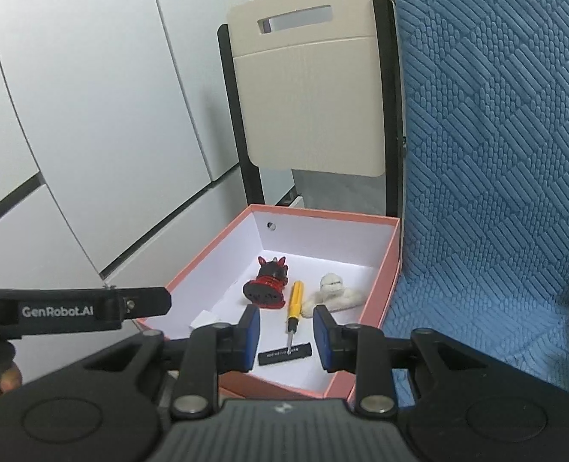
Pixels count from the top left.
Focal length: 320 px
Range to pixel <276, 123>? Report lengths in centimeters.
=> Around 58.2 cm.
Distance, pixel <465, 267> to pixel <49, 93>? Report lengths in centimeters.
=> My estimate is 76.8 cm.
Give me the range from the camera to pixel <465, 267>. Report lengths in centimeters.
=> Roughly 47.7 cm from the viewpoint.
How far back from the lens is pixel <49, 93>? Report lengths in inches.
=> About 15.3 in.
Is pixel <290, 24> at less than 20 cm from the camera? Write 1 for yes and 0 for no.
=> 0
